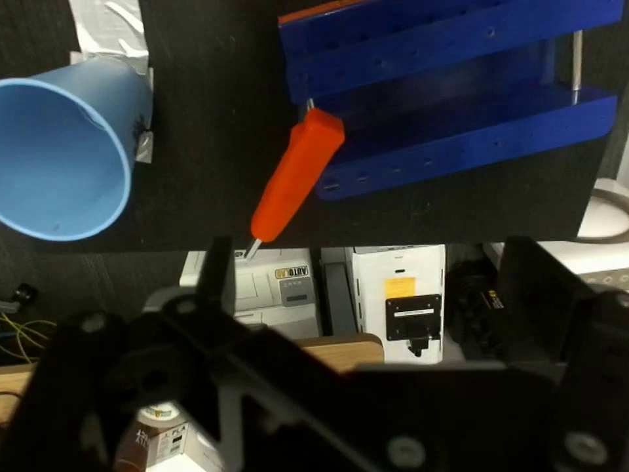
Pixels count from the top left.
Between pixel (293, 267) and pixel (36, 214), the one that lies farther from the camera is pixel (293, 267).
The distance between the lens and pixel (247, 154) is 45.9 centimetres.
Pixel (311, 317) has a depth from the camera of 123.7 centimetres.
